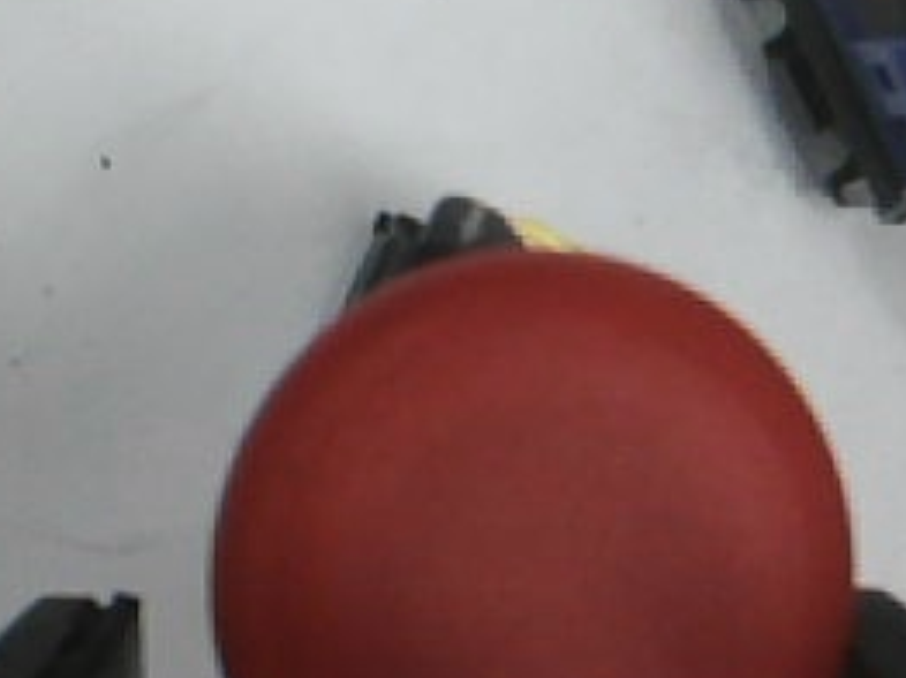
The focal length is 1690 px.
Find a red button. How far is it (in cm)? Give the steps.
Location: (530, 579)
Opposite edges: (216, 575), (848, 575)
Span in the image = 848 − 216 = 632 px
True span ≈ 4.0 cm
Distance = focal length × true span ÷ span in the image = 1690 × 4.0 ÷ 632 = 10.7 cm
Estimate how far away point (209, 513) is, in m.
0.17
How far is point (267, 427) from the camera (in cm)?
10.7
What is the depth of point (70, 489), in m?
0.17
